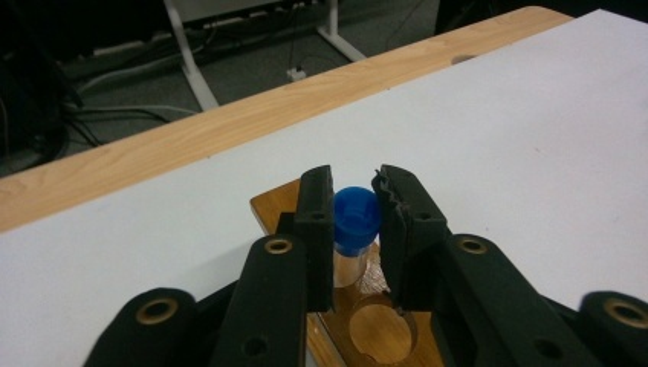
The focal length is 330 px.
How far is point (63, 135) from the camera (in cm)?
126.5
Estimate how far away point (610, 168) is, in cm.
27.5
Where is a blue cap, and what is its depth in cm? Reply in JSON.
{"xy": [356, 210], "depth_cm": 8.8}
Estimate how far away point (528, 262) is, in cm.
21.9
